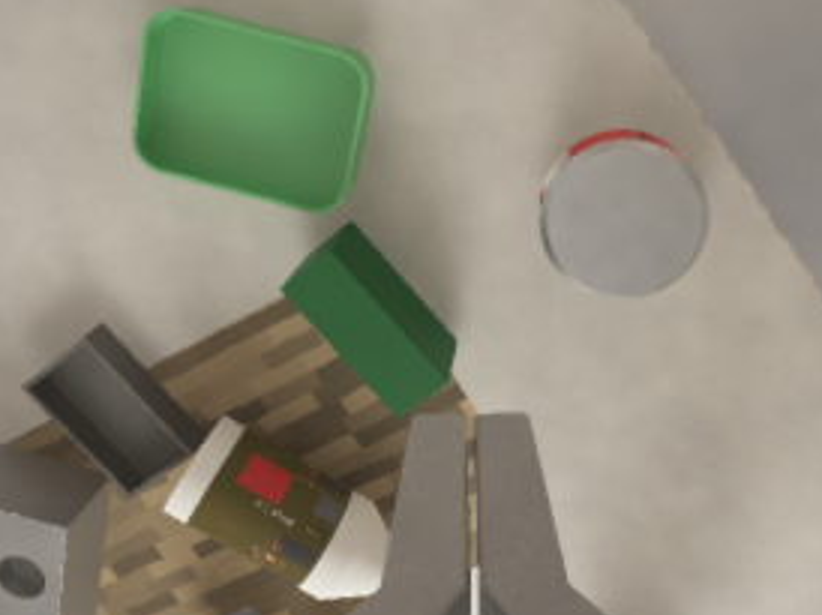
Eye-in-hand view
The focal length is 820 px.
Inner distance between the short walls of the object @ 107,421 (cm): 8.9 centimetres
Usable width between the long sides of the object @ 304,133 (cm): 8.3 centimetres
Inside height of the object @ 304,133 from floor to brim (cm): 2.0 centimetres
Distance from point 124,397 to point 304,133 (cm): 21.0 centimetres
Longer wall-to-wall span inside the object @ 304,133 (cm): 11.4 centimetres
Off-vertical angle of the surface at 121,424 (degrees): 89 deg
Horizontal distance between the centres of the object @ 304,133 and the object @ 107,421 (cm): 21.5 centimetres
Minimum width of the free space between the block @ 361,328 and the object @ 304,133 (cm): 1.3 centimetres
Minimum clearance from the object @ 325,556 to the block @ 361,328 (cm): 7.7 centimetres
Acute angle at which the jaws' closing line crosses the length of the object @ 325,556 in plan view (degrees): 33 deg
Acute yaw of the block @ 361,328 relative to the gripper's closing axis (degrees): 52 deg
